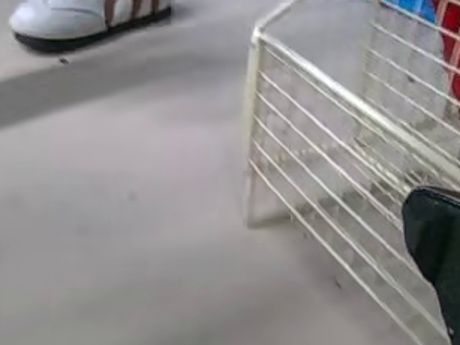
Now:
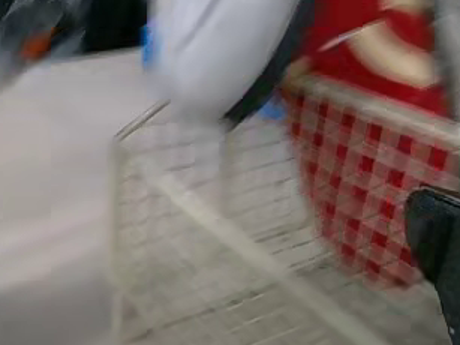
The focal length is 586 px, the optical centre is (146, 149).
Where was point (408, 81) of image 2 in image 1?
out of view
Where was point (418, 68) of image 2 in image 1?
out of view
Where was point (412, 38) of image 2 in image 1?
out of view
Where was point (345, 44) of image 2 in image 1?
out of view
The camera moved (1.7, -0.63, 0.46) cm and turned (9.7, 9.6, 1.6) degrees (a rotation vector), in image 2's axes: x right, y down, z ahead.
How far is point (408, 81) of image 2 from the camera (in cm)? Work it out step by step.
Match in image 1: out of view, so can't triangulate
Estimated depth ≈ 21.7 cm
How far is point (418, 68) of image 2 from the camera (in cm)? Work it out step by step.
Match in image 1: out of view, so can't triangulate
Estimated depth ≈ 21.6 cm
